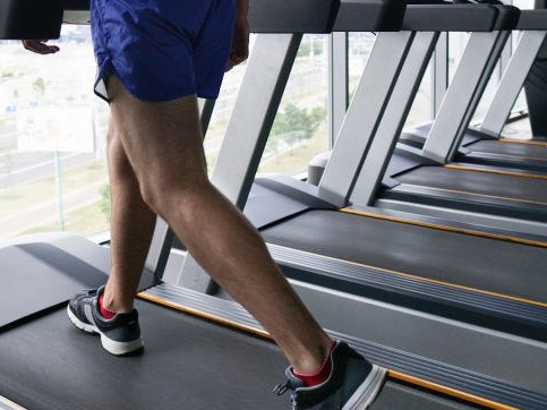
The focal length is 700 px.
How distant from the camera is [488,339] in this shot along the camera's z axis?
2141mm

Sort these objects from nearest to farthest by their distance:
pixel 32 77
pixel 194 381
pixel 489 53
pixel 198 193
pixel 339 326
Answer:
pixel 198 193
pixel 194 381
pixel 339 326
pixel 32 77
pixel 489 53

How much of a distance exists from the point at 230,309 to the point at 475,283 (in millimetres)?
956

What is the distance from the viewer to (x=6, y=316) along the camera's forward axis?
2.00 meters

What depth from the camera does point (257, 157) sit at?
2.32 metres

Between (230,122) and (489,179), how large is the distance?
2438 millimetres

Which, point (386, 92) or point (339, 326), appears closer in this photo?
point (339, 326)

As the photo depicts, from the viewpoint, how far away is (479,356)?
2037 mm

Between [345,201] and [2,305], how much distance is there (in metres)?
1.99

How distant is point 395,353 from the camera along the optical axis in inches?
74.8

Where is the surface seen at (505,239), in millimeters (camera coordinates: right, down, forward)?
(1018, 152, 3108)

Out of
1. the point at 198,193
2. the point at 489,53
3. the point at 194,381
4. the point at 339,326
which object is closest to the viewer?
the point at 198,193

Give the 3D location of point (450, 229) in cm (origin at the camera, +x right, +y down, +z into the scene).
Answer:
(81, 11, 324)

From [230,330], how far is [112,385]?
17.6 inches

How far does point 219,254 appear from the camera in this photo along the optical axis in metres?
1.26

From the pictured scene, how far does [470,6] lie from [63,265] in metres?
2.36

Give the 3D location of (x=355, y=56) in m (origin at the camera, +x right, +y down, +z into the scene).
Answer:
(0.56, -1.03, 4.84)

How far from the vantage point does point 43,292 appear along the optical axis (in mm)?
2165

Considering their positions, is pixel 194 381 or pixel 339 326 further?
pixel 339 326

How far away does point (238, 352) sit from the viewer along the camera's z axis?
6.10 ft

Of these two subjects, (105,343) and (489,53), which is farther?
(489,53)

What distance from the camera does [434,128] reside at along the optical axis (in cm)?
486

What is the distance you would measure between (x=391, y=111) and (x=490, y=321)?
1.67 meters
